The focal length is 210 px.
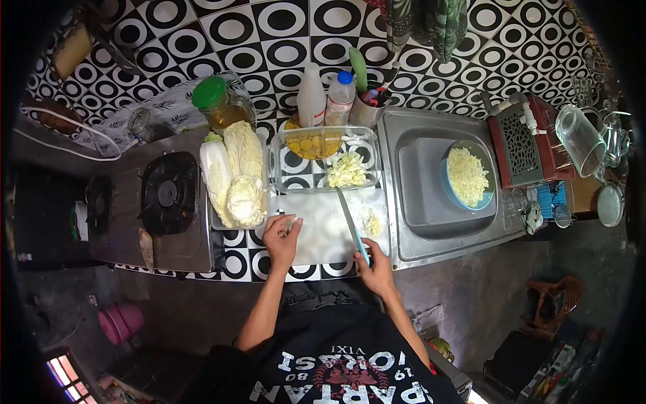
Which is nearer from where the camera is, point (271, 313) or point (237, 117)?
point (271, 313)

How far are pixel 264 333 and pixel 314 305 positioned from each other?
130mm

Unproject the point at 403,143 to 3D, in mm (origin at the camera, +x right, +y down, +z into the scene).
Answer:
(266, -199, 640)

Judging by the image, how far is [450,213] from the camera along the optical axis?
22.34 inches

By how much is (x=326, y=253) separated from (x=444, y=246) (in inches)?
14.68

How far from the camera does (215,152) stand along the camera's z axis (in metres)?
0.401

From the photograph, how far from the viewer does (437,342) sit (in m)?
1.166

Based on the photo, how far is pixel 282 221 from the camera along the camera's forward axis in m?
0.445

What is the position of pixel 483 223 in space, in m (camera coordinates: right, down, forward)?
(0.626, 0.081, 0.634)

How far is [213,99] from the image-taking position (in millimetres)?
346

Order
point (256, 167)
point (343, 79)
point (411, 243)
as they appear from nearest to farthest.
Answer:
point (343, 79)
point (256, 167)
point (411, 243)

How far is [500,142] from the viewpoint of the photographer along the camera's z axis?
22.22 inches

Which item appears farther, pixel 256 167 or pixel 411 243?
pixel 411 243

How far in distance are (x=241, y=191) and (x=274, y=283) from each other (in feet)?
0.664

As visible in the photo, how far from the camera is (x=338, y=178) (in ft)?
1.812

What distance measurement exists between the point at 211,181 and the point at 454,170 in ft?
2.059

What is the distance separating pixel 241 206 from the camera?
38.5 centimetres

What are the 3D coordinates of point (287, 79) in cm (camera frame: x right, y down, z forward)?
(-9.3, -31.3, 45.3)

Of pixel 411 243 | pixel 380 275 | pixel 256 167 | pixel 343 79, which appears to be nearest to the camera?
pixel 343 79

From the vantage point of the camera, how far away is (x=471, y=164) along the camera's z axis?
0.516m

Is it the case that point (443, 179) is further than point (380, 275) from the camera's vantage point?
Yes

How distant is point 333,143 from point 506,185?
2.271ft

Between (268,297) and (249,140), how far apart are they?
344 mm
